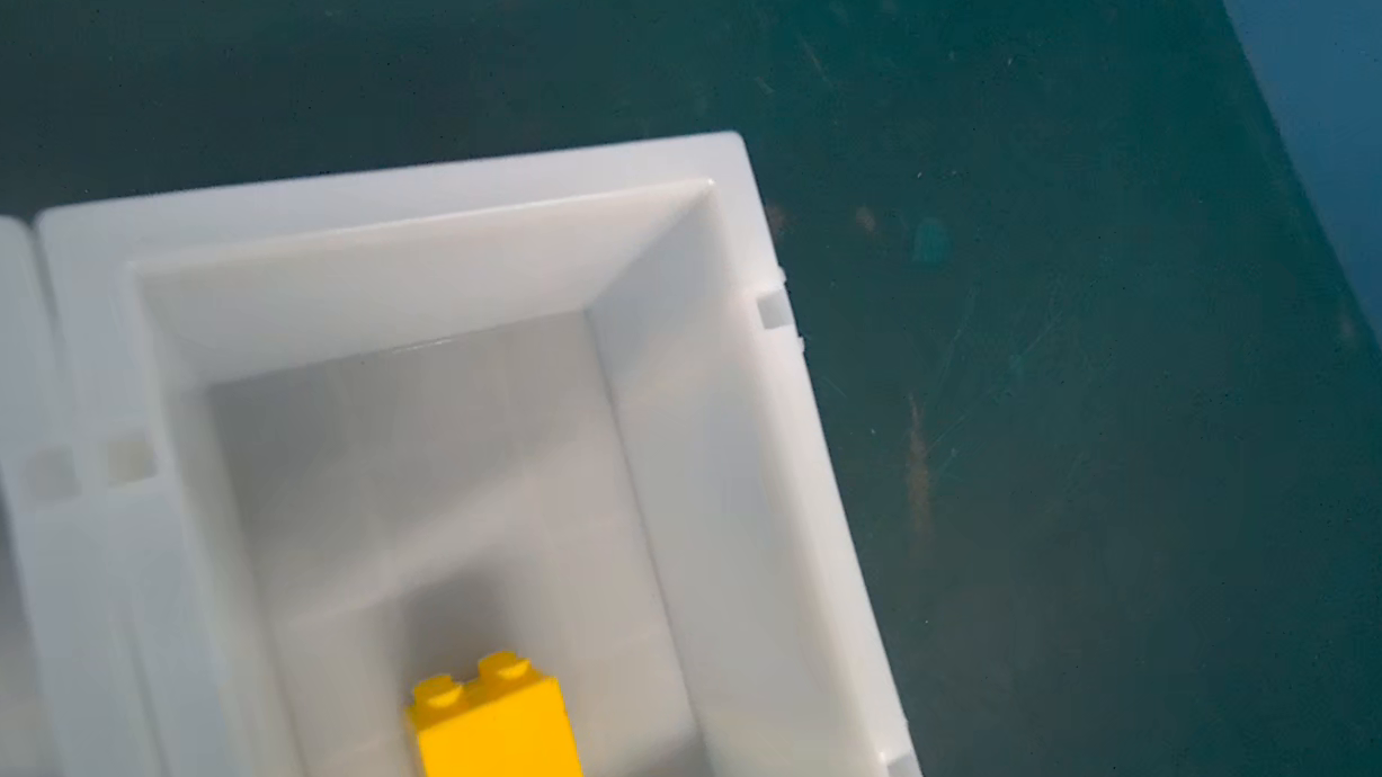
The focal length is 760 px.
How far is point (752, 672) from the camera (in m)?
0.181
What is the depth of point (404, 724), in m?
0.180
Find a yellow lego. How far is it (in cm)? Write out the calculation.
Pixel: (495, 733)
Edges: (425, 772), (570, 728)
Size in the image = √((570 − 425)² + (772 − 728)²) = 152 px
Actual size ≈ 3.1 cm
Depth = focal length × actual size ÷ size in the image = 760 × 3.1 ÷ 152 = 15.5 cm
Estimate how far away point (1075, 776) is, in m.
0.257
